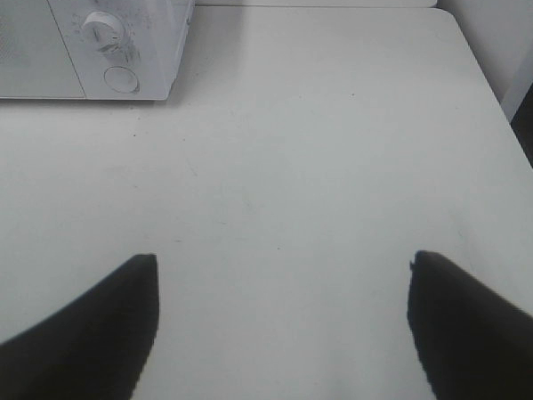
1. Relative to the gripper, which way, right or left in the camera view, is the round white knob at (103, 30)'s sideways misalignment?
Left.
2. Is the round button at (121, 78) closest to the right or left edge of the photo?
Left.
